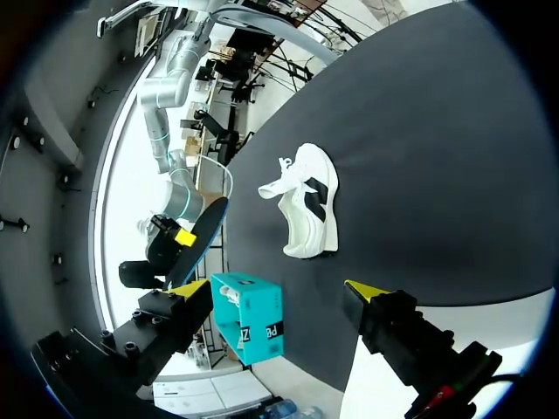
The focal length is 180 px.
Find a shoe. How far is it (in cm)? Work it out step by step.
Position in the image: (307, 183)
Edges: (287, 159), (326, 251)
Size in pixels = sqrt((326 - 287)^2 + (251 - 159)^2) = 100 px
True size ≈ 25.0 cm
Depth = focal length * true size / size in pixels = 180 * 25.0 / 100 = 45.0 cm
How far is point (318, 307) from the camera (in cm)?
44.3
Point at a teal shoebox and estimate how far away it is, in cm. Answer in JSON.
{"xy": [251, 326], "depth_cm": 50.3}
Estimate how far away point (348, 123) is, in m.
0.39
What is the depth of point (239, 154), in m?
1.01
